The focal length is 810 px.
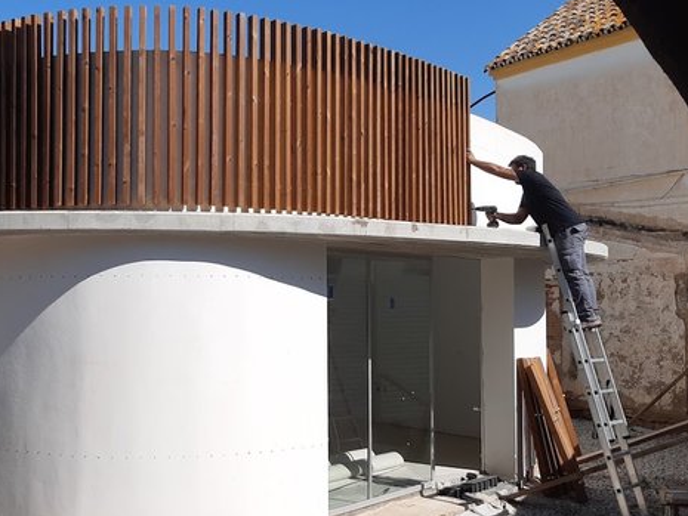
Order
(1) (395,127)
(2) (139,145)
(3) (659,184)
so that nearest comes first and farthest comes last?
1. (2) (139,145)
2. (1) (395,127)
3. (3) (659,184)

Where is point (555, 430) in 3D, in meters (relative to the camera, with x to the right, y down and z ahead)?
(2.35, 1.92, 8.95)

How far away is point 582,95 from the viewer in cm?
1605

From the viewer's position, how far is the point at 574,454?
29.2 feet

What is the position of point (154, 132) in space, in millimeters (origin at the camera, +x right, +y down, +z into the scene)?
(-1574, -1046, 6798)

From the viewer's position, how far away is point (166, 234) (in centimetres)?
663

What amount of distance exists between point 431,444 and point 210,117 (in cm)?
468

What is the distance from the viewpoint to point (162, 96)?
6853 mm

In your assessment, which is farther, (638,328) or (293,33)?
(638,328)

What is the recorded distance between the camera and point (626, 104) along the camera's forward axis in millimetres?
15234

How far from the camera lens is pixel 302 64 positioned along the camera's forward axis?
741cm

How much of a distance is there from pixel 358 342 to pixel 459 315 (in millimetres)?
3891

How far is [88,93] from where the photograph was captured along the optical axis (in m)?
6.84

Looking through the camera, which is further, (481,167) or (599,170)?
(599,170)

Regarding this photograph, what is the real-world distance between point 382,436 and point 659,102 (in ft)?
30.4

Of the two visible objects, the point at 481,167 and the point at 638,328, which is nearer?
the point at 481,167

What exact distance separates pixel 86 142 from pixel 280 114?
1.66 metres

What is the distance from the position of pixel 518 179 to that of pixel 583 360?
205 cm

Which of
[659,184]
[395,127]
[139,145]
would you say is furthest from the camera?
[659,184]

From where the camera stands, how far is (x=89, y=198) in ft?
22.3

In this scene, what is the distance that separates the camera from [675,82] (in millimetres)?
2835

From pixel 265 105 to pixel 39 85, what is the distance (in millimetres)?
1907

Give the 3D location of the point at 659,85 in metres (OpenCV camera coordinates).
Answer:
(5.75, -3.16, 14.69)
